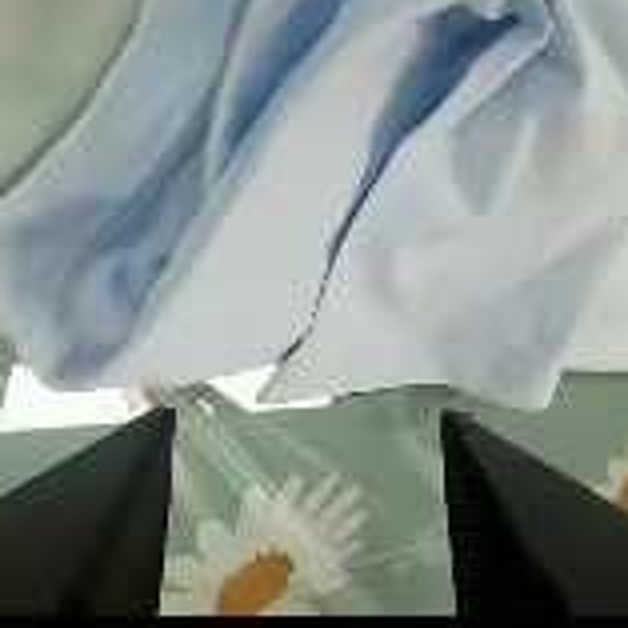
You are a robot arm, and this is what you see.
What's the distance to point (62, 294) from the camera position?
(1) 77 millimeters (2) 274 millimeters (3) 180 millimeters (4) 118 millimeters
(2) 274 millimeters
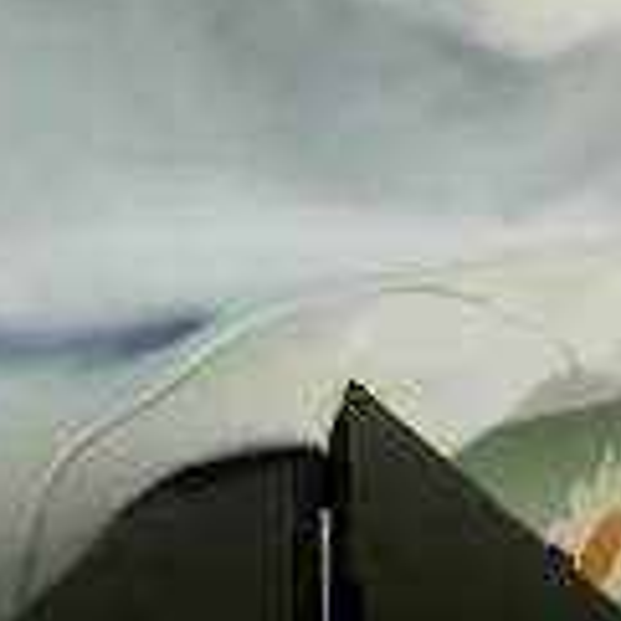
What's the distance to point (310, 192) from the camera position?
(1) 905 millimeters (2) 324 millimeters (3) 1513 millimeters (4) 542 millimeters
(2) 324 millimeters
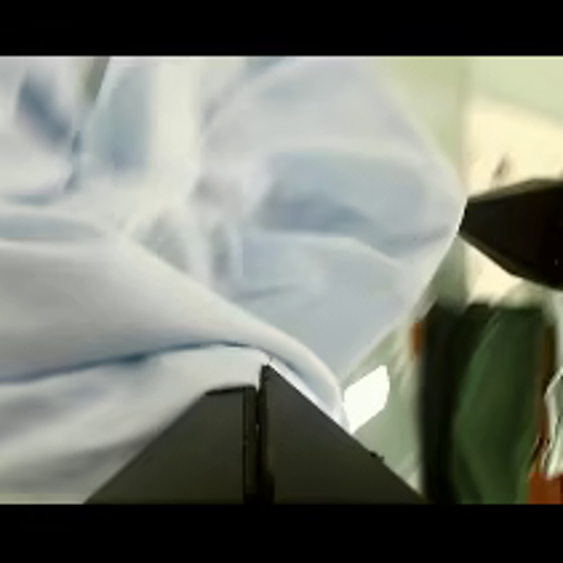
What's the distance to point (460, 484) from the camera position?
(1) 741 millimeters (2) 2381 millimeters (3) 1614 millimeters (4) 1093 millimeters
(1) 741 millimeters
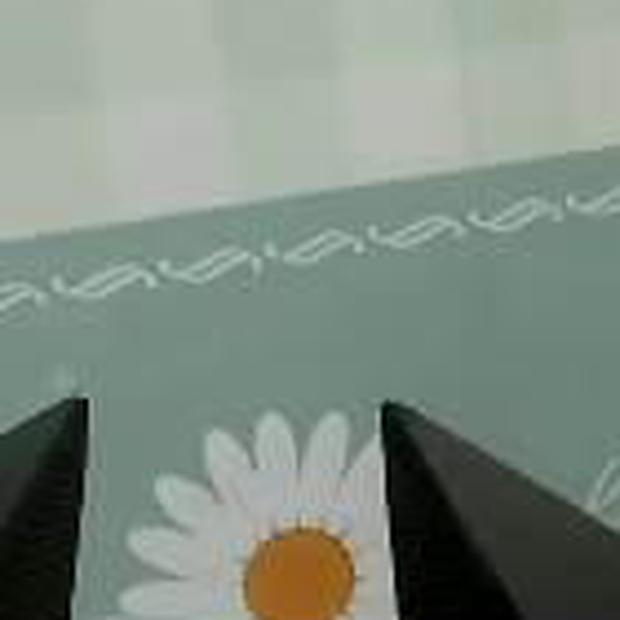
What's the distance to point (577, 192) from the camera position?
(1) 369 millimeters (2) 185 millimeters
(1) 369 millimeters
